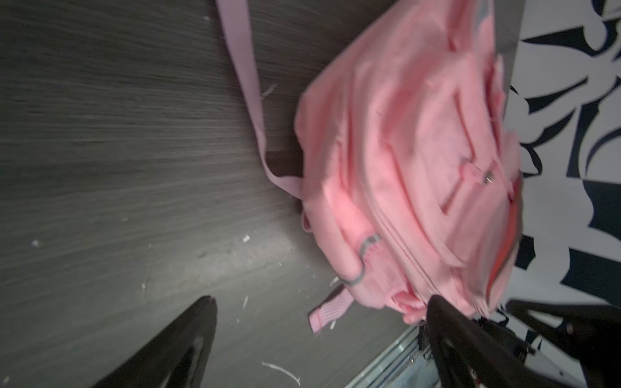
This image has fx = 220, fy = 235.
> For 'the gripper does not have the strap @ <240, 14> on its ___ side' to be inaccurate in the camera view, which word goes in the blank, right or left?
Left
> Would the bag @ <406, 190> have to move leftward in the picture to reach its centre?
Yes
